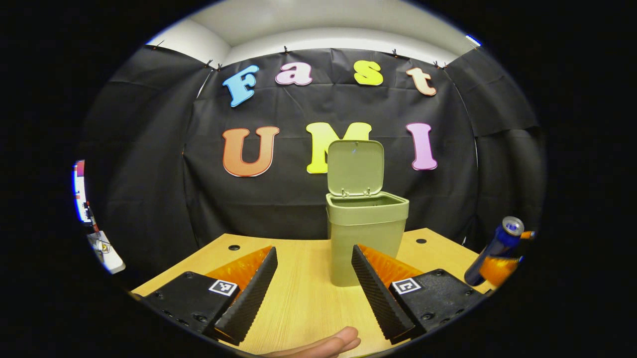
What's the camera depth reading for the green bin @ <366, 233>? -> 339 mm
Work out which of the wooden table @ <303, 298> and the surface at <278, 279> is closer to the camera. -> The wooden table @ <303, 298>
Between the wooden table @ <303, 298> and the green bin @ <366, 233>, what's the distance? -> 268 mm
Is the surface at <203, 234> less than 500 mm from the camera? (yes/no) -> No
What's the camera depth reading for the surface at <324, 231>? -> 795 mm
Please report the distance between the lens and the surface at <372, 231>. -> 337 mm
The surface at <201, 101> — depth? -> 702 mm
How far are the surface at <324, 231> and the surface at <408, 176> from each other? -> 563 mm
